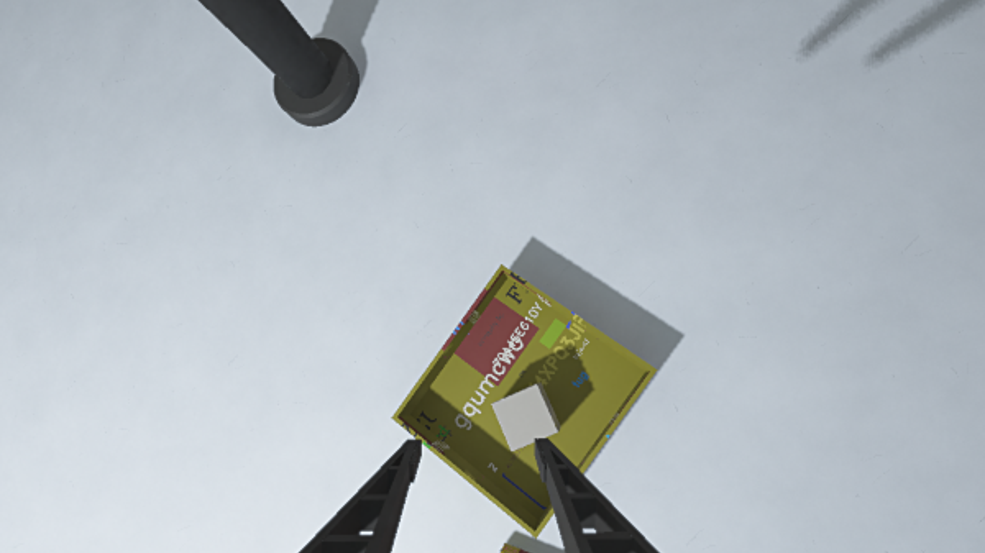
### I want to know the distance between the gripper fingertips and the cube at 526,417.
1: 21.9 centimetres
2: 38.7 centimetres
1

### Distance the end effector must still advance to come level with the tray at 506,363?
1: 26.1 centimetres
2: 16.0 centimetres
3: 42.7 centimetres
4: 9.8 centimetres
1

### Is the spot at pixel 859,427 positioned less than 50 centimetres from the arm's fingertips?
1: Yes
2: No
1

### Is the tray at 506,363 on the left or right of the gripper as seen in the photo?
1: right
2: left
1

